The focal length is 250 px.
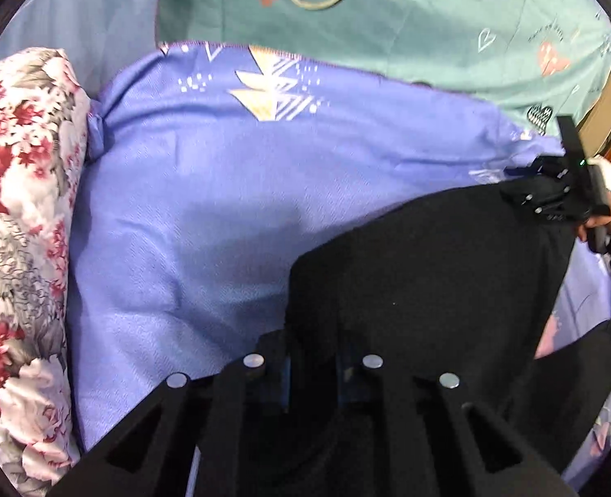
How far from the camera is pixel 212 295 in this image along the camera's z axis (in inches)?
6.45

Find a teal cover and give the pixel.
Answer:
(434, 38)

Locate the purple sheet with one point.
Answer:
(229, 194)

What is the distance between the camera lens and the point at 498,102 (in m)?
0.340

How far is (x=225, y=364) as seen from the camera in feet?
0.478

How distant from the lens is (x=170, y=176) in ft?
0.614

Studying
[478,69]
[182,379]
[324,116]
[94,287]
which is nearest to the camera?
[182,379]

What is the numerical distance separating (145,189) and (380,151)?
228 millimetres

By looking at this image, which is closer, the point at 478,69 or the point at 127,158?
the point at 127,158

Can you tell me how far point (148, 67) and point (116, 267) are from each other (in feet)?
0.653

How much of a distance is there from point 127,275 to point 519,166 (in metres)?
0.541

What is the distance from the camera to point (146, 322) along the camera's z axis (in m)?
0.142

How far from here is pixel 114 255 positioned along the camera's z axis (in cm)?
16.4

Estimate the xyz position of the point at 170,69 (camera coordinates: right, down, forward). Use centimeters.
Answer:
(-14.1, -18.7, 18.5)

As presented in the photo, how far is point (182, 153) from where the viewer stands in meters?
0.194

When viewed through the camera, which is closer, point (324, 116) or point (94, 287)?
point (94, 287)

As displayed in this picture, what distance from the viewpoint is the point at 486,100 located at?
1.062 ft

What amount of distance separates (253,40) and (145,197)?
0.248 metres

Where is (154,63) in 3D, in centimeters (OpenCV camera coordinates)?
(-15.5, -18.7, 16.9)
